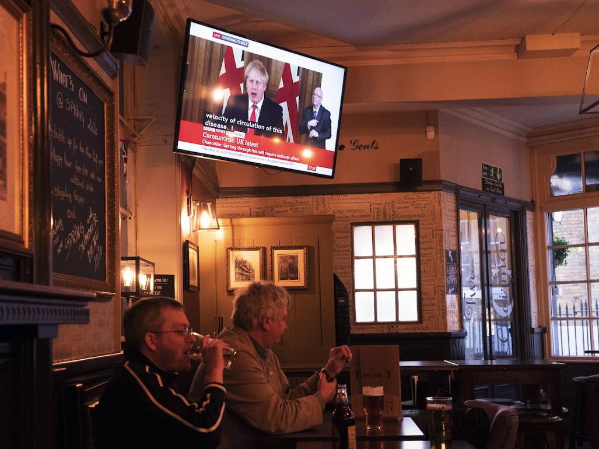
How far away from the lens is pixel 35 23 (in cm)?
207

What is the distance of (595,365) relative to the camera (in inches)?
362

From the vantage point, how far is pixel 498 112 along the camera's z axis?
9124mm

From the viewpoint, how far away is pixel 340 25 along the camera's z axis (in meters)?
6.06

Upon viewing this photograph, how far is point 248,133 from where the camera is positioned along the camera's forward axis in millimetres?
5315

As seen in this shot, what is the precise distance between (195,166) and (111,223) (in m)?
3.44

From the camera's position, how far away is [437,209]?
8.29 m

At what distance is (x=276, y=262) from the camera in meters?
7.36

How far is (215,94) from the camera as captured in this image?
5042 millimetres

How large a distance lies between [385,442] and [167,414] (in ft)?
3.00

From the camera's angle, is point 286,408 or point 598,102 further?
point 598,102

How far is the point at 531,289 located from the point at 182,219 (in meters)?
5.56

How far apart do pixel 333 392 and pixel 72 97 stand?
5.32 feet

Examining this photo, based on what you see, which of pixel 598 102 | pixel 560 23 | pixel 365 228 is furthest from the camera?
pixel 365 228

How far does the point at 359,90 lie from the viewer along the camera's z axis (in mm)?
6787

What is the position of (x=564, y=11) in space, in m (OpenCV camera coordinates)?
(2.17, -1.75, 6.13)

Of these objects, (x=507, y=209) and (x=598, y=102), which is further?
(x=507, y=209)

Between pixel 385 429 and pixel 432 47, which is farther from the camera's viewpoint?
pixel 432 47

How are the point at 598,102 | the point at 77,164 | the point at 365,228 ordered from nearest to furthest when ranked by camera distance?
1. the point at 77,164
2. the point at 598,102
3. the point at 365,228

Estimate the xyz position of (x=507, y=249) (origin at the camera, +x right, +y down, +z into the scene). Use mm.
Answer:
(2657, 325, 9538)

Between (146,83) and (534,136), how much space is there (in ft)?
19.9

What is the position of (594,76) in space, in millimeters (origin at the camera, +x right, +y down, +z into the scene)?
(2544, -1281, 6450)

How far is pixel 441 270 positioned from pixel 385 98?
233cm
